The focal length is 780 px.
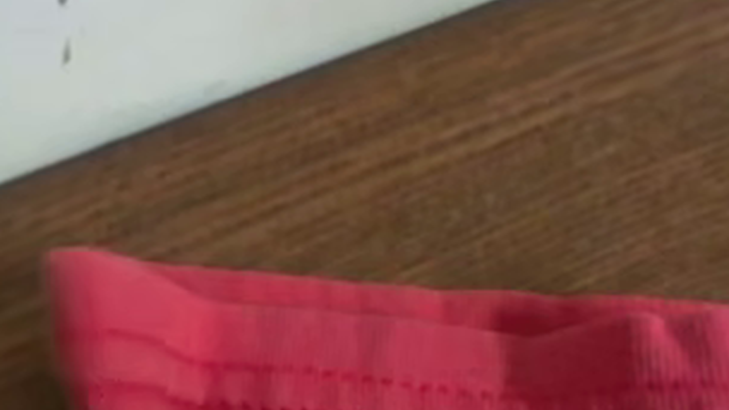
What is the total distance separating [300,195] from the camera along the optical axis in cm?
11.9

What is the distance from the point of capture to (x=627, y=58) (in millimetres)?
138

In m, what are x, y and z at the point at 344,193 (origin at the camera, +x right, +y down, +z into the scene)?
(-0.004, -0.002, 0.120)

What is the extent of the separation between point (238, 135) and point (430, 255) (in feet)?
0.115

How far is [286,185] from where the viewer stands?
0.392ft

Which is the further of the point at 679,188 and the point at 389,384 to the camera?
the point at 679,188

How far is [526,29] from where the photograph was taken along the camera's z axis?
13.8 centimetres

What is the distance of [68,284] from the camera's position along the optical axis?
0.104 m

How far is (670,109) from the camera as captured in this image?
0.134m

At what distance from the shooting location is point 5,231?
11.0 cm

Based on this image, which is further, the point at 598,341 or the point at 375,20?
the point at 375,20

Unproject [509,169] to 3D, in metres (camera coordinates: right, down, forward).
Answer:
(0.022, -0.005, 0.126)

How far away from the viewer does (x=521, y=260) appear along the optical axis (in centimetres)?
11.9

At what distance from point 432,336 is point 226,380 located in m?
0.029

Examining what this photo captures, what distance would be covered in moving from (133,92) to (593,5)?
0.080 m

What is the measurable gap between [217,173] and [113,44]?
0.084 feet

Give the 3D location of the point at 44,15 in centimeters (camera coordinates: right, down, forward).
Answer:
(-4.0, -2.4, 9.3)

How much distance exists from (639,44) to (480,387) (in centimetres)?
6.8

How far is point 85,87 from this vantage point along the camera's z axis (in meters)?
0.108

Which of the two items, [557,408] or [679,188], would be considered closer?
[557,408]

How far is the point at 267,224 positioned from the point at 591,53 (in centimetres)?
6.2
